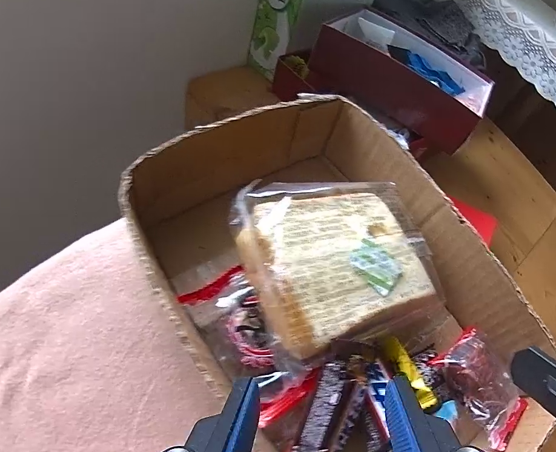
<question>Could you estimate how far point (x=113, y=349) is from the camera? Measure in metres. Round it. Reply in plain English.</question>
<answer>Maybe 0.20 m.</answer>
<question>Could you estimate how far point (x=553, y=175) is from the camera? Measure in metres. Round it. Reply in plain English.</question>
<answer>Maybe 1.02 m.</answer>
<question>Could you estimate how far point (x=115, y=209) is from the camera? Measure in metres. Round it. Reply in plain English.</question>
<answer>Maybe 0.87 m.</answer>
